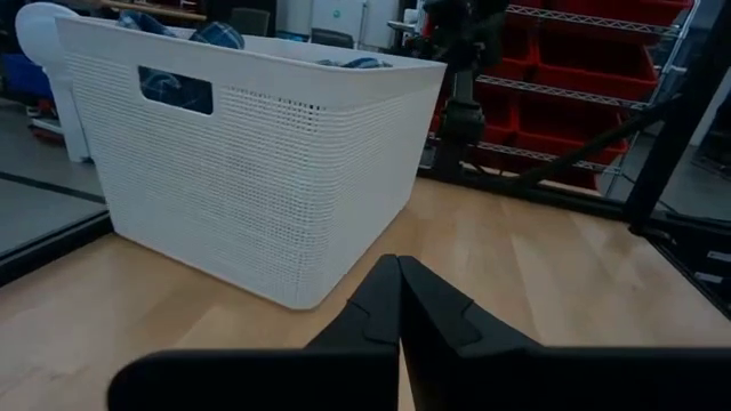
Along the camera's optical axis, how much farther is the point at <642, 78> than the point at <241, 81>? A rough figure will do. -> approx. 135 centimetres
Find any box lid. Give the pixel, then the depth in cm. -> no box lid in view
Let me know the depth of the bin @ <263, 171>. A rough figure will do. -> approx. 28 centimetres
